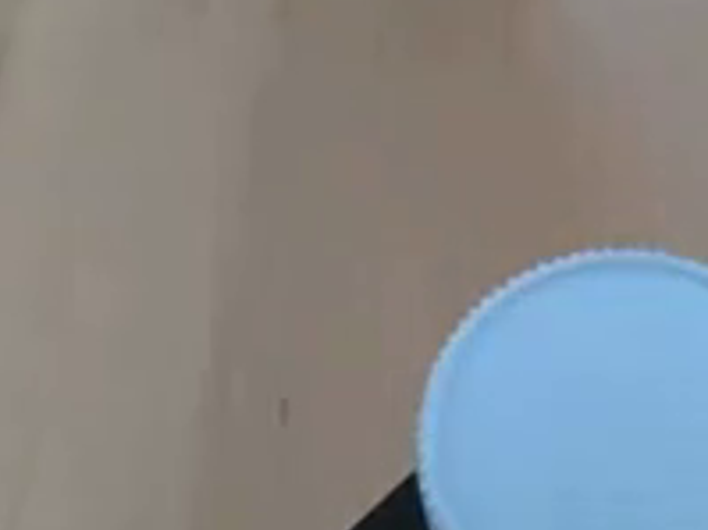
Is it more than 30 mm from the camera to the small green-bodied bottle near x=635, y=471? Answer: yes
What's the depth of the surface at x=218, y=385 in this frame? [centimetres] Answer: 18.7 cm
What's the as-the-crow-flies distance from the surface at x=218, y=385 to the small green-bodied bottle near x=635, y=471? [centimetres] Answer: 12.6 cm
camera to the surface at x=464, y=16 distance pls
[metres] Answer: 0.228 m
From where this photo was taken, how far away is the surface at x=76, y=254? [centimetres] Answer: 20.3 cm
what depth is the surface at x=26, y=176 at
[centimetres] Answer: 21.4 cm
